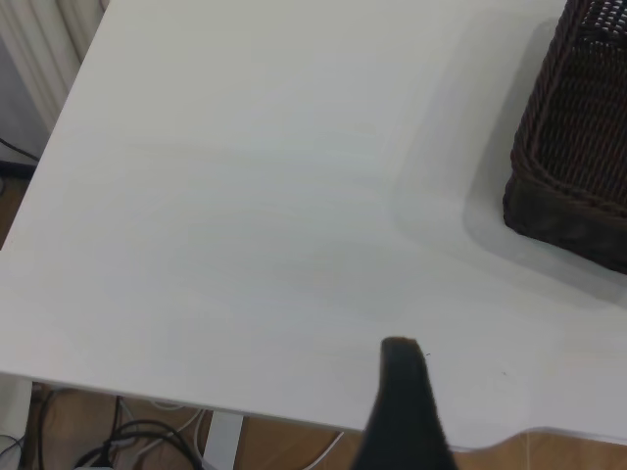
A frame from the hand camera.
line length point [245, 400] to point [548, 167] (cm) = 34.0
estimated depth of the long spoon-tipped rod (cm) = long spoon-tipped rod not visible
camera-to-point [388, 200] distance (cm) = 54.8
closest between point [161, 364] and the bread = not in this picture
